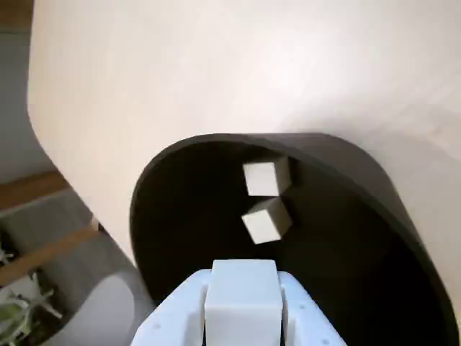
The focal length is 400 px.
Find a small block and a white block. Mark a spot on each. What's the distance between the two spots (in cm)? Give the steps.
Small block: at (268, 178), depth ≈ 20.4 cm
White block: at (268, 220), depth ≈ 21.3 cm
Difference across the image ≈ 2.3 cm
Depth difference = 21.3 - 20.4 = 0.9 cm
Distance = √(difference across the image² + depth difference²) = √(2.3² + 0.9²) = 2.5 cm
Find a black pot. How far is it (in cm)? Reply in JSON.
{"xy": [365, 246], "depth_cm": 20.7}
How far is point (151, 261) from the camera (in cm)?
17.2
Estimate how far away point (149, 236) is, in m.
0.169
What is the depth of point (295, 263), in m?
0.237
